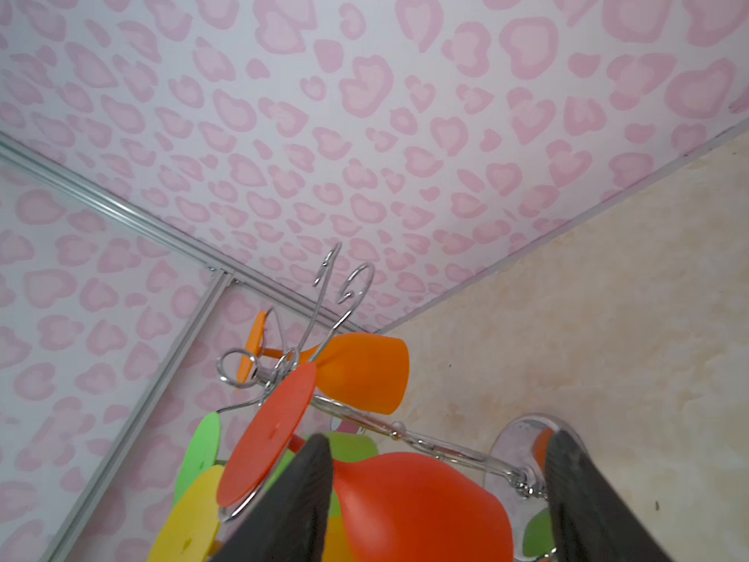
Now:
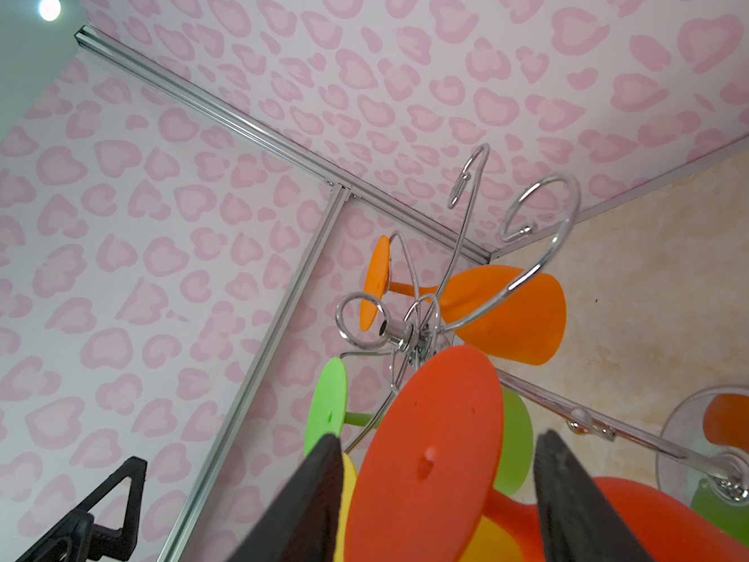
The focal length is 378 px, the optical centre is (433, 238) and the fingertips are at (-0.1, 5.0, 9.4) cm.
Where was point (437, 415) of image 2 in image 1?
[284, 402]
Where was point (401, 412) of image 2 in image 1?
[263, 413]
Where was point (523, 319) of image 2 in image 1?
[374, 372]
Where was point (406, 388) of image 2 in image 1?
[267, 400]
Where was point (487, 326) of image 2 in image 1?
[345, 379]
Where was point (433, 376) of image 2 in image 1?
[285, 386]
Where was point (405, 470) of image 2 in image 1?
[262, 436]
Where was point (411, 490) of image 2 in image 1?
[264, 441]
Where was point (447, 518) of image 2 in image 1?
[274, 450]
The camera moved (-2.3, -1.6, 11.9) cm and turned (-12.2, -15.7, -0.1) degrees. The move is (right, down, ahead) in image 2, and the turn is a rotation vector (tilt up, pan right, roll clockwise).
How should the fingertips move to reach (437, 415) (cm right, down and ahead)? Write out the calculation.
Match in image 1: (284, 402)
Lens distortion: small
Without the rotation = (284, 402) rotated by (12.2, 15.7, 0.1) degrees = (400, 306)
Disparity in y = 306 - 415 = -109 px
Pixels from centre = 306 - 238 = 68 px
Depth = (focal length · move down - pixels from centre · move ahead) / disparity = (378 · (-1.6) - 68 · 11.9) / (-109) = (-604.8 - 809.2) / (-109) = -1414 / (-109) = 13.0 cm
Right of the camera ≈ 0.1 cm
Down from the camera ≈ 5.6 cm
From the fingertips = (right, down, depth) - fingertips = (0.1, 5.6, 13.0) - (-0.1, 5.0, 9.4) = (0.2, 0.6, 3.6) cm
Between the fingers? no
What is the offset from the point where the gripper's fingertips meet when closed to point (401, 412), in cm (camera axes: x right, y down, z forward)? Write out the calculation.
Match in image 1: (263, 413)
Lens distortion: small
Without the rotation = (263, 413) rotated by (12.2, 15.7, 0.1) degrees = (383, 313)
Disparity in y = 313 - 412 = -99 px
Pixels from centre = 313 - 238 = 75 px
Depth = (focal length · move down - pixels from centre · move ahead) / disparity = (378 · (-1.6) - 75 · 11.9) / (-99) = (-604.8 - 892.5) / (-99) = -1497.3 / (-99) = 15.1 cm
Right of the camera ≈ -1.3 cm
Down from the camera ≈ 6.5 cm
From the fingertips = (right, down, depth) - fingertips = (-1.3, 6.5, 15.1) - (-0.1, 5.0, 9.4) = (-1.2, 1.5, 5.7) cm
Between the fingers? no
